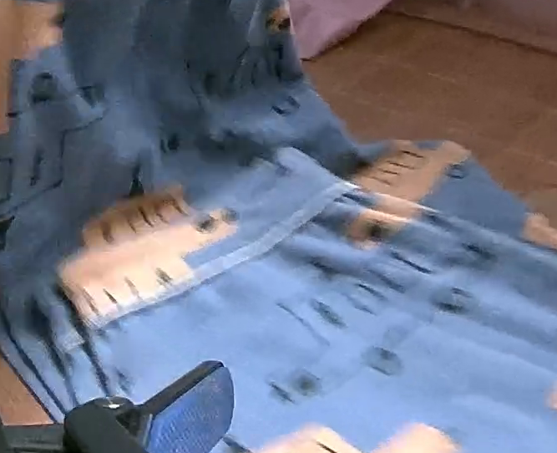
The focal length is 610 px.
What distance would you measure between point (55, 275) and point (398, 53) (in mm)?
321

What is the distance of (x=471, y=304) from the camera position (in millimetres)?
214

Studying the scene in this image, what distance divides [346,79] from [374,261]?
221 mm

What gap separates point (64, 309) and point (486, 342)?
6.45 inches

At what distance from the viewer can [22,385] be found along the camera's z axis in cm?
22.4

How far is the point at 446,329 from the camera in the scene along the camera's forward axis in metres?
0.209

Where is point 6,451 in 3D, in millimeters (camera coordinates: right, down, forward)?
(-40, 31, 78)

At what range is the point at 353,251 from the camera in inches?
9.61

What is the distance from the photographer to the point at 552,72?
422 mm

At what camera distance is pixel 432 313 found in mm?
216

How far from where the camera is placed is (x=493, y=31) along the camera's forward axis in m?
0.480

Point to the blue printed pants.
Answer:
(262, 231)

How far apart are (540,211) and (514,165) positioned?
0.143 feet

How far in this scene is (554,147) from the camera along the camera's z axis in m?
0.345

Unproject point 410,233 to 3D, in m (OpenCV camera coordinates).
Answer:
(0.053, 0.003, 0.242)
